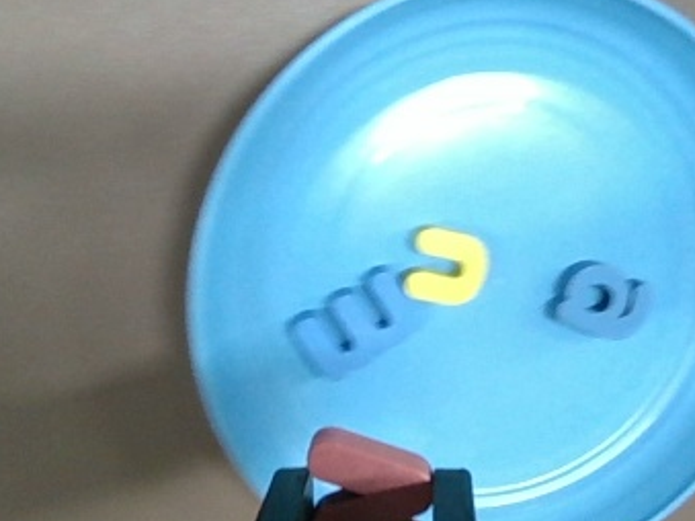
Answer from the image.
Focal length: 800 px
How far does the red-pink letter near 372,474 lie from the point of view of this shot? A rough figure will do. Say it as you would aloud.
One hundred forty-seven millimetres
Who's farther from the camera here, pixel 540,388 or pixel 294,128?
Pixel 540,388
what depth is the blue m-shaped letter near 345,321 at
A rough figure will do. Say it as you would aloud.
Two hundred forty-eight millimetres
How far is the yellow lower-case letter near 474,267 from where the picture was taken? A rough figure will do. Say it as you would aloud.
Two hundred forty-nine millimetres
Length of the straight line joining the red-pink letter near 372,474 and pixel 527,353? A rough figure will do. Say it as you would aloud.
One hundred thirty-one millimetres
